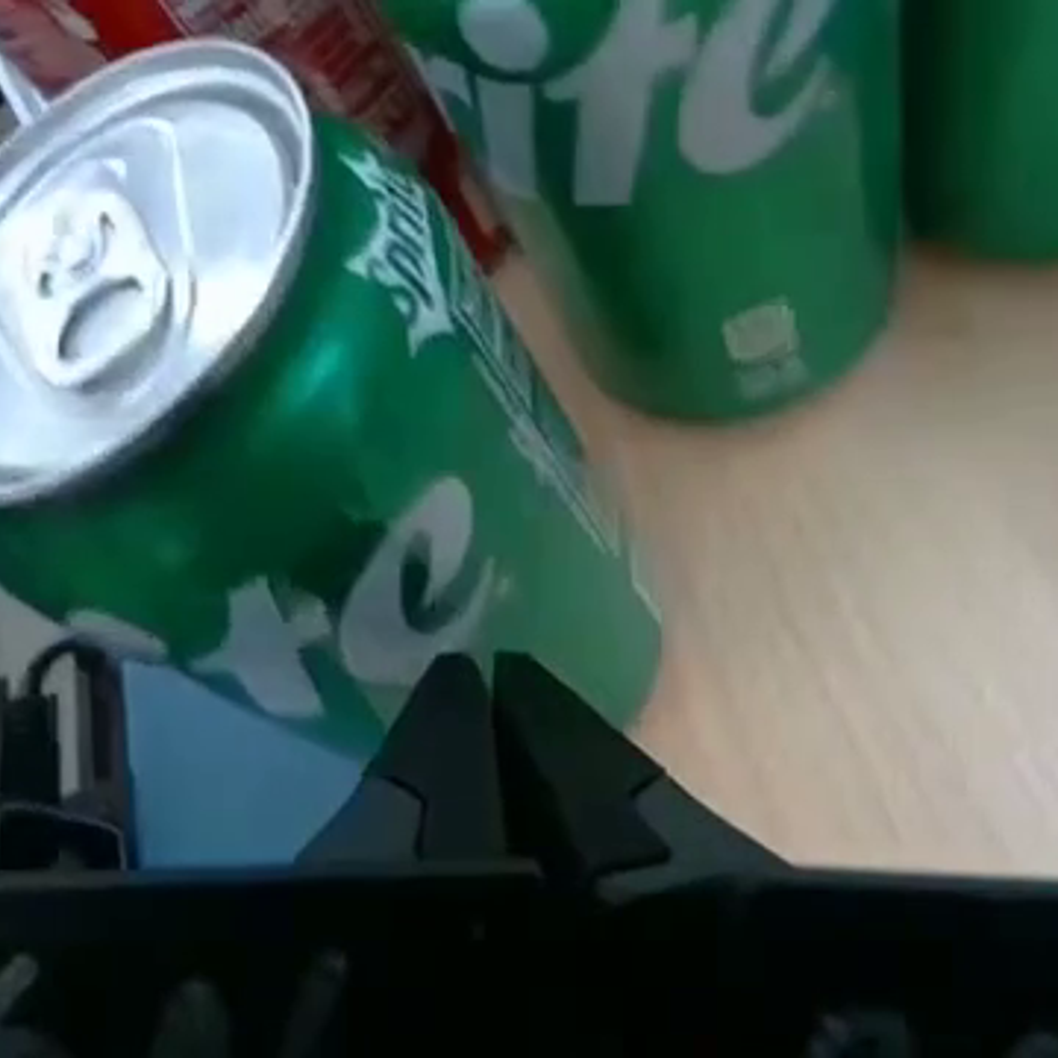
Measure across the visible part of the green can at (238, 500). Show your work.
Actual size ~ 6.0 cm
Edge pixels: (88, 634), (484, 283)
Size in pixels = sqrt((484 - 88)**2 + (634 - 283)**2) = 529 px
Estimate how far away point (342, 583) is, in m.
0.104
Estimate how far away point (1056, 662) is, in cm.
14.6
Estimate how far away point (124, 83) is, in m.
0.111
